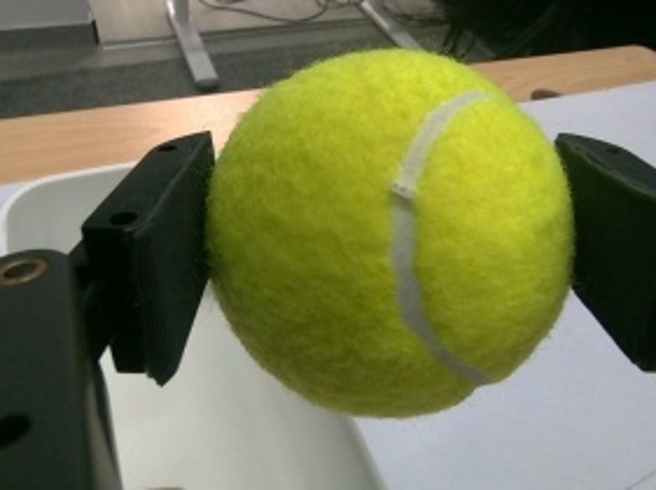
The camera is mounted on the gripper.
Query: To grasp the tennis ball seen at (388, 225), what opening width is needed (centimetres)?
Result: 7
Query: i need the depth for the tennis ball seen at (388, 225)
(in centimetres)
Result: 8
